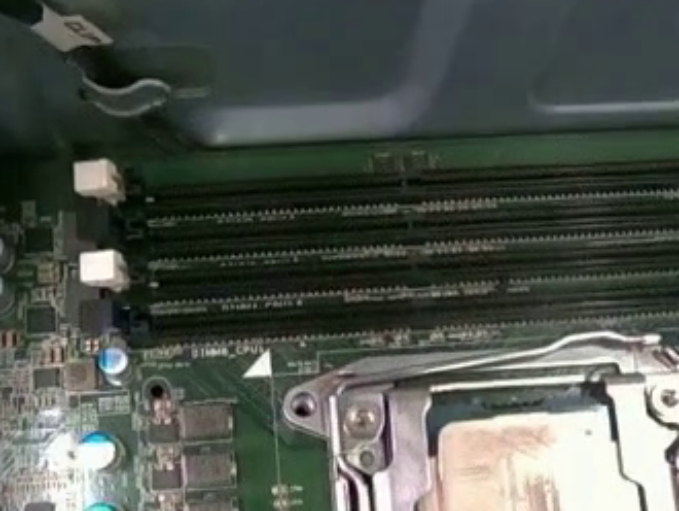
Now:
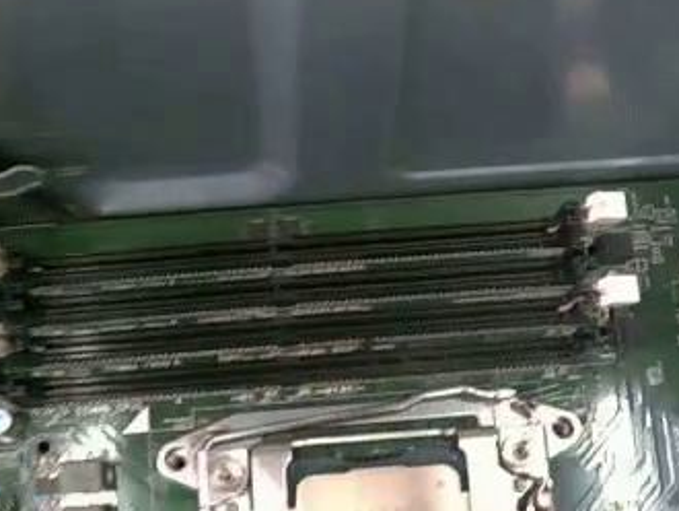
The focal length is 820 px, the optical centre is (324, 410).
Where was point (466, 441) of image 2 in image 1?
[613, 388]
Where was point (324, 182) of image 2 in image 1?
[458, 113]
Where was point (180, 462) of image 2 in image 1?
[306, 408]
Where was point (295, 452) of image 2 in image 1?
[434, 398]
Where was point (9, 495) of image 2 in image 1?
[120, 443]
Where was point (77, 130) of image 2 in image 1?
[218, 39]
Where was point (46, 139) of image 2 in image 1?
[181, 49]
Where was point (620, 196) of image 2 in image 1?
out of view
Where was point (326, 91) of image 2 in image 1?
out of view
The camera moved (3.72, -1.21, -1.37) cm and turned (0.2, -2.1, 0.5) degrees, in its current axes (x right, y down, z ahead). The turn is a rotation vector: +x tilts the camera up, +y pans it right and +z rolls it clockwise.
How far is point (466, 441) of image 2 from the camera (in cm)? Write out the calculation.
Same point in image 1: (613, 388)
Lens distortion: small
With the camera's turn undone = (613, 388) rotated by (-0.2, 2.1, -0.5) degrees = (647, 388)
Disparity in x = 647 - 466 = 181 px
Pixels from centre = 647 - 324 = 323 px
Depth = (focal length * move right - pixels from centre * move ahead) / disparity = (820 * 3.72 - 323 * (-1.37)) / 181 = (3050.4 - (-442.51)) / 181 = 3492.91 / 181 = 19.3 cm
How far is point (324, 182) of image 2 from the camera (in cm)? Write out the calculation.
Same point in image 1: (458, 113)
Lens distortion: small
With the camera's turn undone = (458, 113) rotated by (-0.2, 2.1, -0.5) degrees = (486, 113)
Disparity in x = 486 - 324 = 162 px
Pixels from centre = 486 - 324 = 162 px
Depth = (focal length * move right - pixels from centre * move ahead) / disparity = (820 * 3.72 - 162 * (-1.37)) / 162 = (3050.4 - (-221.94)) / 162 = 3272.34 / 162 = 20.2 cm
